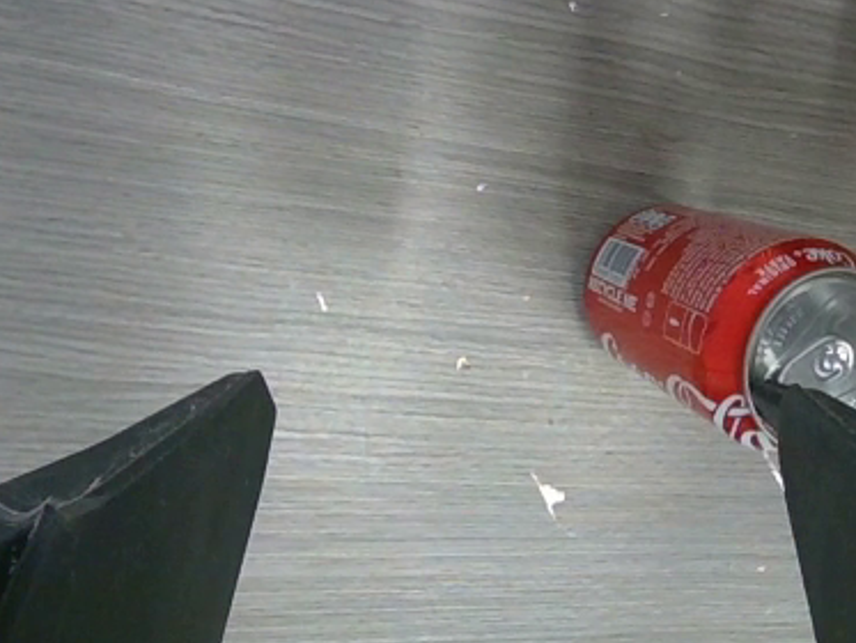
[request] How far is the red can from where the picture was taken? Spell it out.
[reply] twenty-six centimetres
[request] What direction, left or right, puts the gripper in line with the red can?
[reply] right
